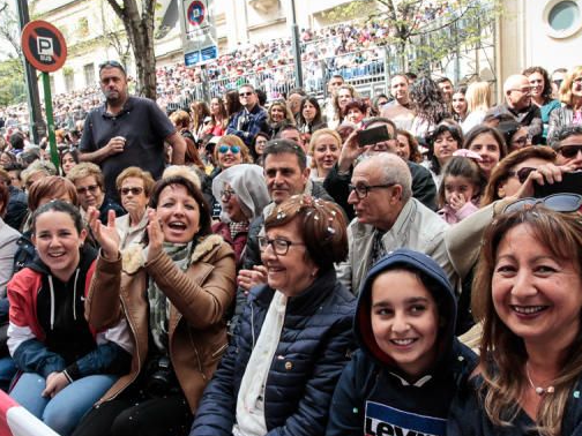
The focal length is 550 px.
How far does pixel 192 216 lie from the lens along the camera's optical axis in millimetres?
3092

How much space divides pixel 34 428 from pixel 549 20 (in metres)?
23.9

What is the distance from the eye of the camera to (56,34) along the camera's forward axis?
7357mm

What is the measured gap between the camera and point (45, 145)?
40.4ft

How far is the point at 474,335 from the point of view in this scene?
2.30 metres

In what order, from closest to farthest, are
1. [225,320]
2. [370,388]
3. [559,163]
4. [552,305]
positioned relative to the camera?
1. [552,305]
2. [370,388]
3. [225,320]
4. [559,163]

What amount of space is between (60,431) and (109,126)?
3.72 metres

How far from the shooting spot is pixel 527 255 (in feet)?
4.83

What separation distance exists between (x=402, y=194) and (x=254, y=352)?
117cm

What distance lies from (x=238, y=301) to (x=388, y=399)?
1.24 m

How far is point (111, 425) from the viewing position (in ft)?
8.34

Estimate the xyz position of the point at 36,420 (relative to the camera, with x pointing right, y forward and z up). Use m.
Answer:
(-0.79, 1.62, -0.63)

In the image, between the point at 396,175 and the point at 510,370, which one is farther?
the point at 396,175

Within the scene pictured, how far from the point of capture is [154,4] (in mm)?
9892

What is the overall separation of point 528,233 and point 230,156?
4.01 m

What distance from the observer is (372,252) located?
302 cm

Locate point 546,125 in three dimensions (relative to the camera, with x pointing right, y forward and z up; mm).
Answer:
(2981, 6819, 1057)

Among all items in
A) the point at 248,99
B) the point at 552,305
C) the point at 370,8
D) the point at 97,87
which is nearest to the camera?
the point at 552,305

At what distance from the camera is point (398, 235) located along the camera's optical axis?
2.92m

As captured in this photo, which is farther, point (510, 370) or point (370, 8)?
point (370, 8)

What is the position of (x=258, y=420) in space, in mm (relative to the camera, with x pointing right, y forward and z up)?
(-139, 2237, -848)

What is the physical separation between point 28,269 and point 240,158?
2.44 metres
